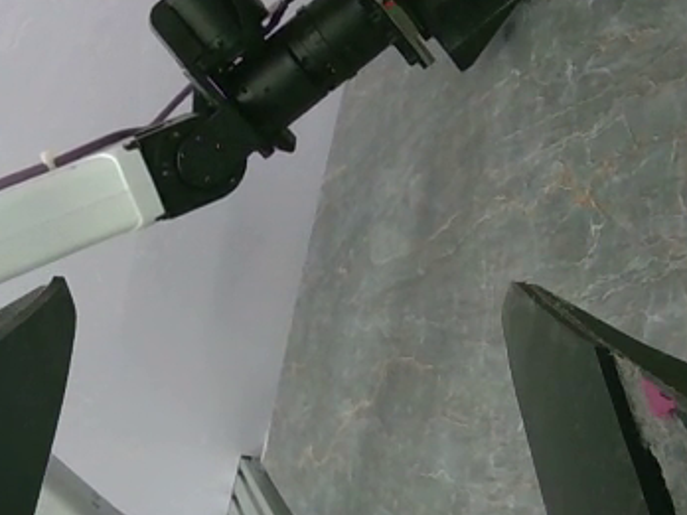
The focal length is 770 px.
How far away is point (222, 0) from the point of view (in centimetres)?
46.3

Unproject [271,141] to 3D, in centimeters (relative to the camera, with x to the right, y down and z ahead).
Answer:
(-4.9, -7.9, 51.9)

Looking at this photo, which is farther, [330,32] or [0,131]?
[0,131]

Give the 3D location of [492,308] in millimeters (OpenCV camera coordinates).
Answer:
(86, 29, 458)

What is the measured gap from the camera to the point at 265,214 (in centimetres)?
90.3

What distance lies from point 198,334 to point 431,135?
1.392 ft

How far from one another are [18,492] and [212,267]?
77.7cm

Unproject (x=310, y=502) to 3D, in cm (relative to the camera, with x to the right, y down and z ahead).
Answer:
(-2.9, 20.7, 67.6)

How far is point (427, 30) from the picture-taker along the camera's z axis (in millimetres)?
486

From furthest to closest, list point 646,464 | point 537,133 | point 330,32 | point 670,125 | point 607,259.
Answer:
point 330,32 > point 537,133 > point 607,259 > point 670,125 > point 646,464

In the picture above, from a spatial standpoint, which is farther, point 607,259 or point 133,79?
point 133,79

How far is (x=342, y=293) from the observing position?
70.6cm

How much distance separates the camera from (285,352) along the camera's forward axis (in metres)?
0.840

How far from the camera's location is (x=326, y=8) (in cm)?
47.6

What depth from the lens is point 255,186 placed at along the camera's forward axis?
0.895 metres

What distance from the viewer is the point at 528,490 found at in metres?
0.393

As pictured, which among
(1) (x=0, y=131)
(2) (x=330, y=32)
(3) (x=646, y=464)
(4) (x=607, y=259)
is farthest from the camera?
(1) (x=0, y=131)

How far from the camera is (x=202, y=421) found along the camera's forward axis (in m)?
0.907

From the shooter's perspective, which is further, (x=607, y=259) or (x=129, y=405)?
(x=129, y=405)

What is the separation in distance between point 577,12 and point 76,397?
676mm

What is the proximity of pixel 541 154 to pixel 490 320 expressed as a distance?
10.0 cm

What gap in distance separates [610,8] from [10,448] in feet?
1.244

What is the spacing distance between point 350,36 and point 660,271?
0.242 m
